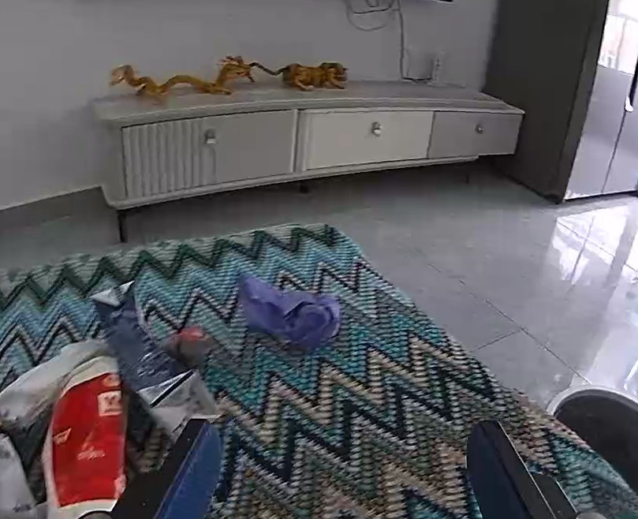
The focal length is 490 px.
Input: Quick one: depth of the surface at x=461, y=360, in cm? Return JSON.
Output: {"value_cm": 38.7}
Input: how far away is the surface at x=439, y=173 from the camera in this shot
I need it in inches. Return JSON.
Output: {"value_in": 87.7}
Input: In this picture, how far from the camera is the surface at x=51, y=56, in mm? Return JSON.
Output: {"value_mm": 1285}
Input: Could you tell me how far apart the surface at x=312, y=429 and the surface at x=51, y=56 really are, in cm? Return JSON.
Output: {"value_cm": 150.4}
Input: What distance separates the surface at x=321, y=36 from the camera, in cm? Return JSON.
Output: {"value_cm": 173.7}
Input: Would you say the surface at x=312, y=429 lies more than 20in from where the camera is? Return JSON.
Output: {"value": false}
